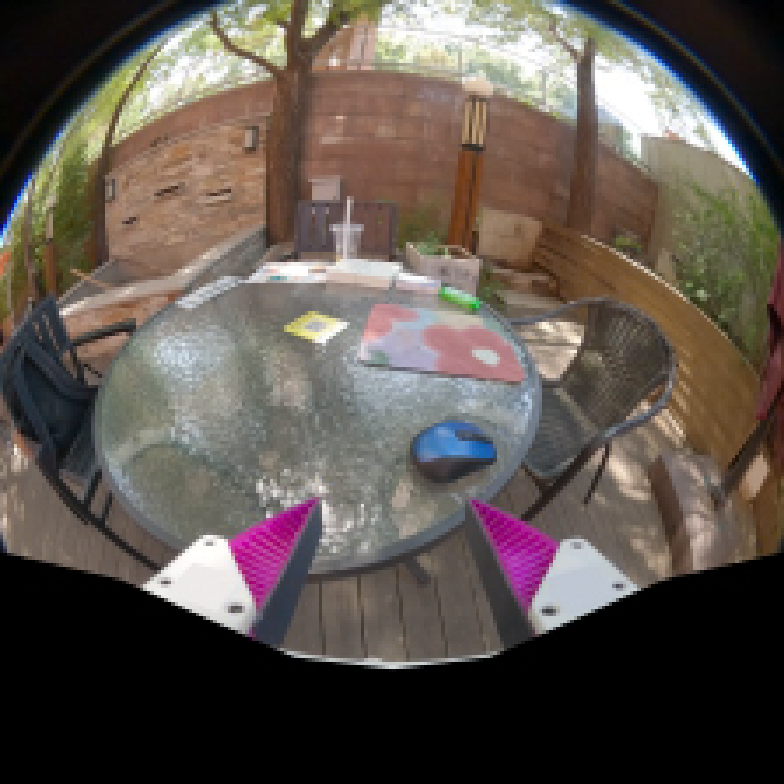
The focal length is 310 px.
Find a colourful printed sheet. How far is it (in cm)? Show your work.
Pixel: (397, 337)
Opposite edges: (365, 332), (514, 352)
Apparent size = sqrt((514 - 365)**2 + (352 - 332)**2) = 150 px
True size ~ 25.6 cm
Distance from the camera = focal length * true size / apparent size = 310 * 25.6 / 150 = 52.9 cm
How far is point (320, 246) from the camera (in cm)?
130.7
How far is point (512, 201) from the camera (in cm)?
300.2
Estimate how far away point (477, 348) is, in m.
0.493
